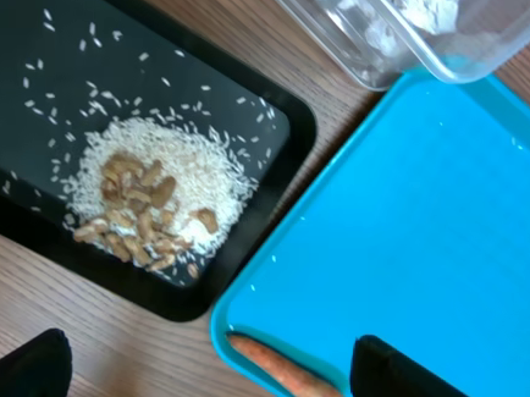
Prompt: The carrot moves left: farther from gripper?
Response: No

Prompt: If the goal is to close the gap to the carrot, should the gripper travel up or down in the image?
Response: Down

